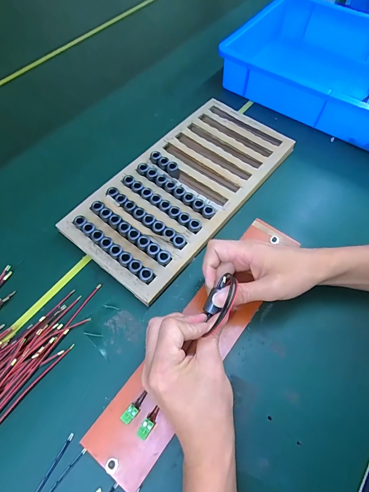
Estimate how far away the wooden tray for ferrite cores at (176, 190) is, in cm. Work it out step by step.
Endpoints: (244, 115), (102, 269)
Real size ≈ 32.1 cm
Size in the image = √((244 - 102)² + (269 - 115)²) = 209 px
Focal length ≈ 290 px
Depth = focal length × real size / size in the image = 290 × 32.1 / 209 = 44.5 cm
